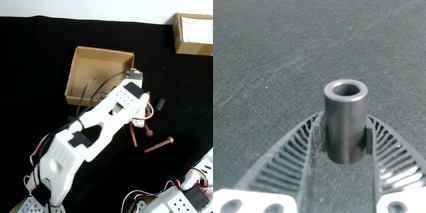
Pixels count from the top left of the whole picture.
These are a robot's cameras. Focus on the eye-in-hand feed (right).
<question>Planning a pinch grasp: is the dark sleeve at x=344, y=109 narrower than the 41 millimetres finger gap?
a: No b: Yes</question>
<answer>b: Yes</answer>
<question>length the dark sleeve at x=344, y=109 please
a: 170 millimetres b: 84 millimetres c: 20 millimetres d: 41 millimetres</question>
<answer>d: 41 millimetres</answer>
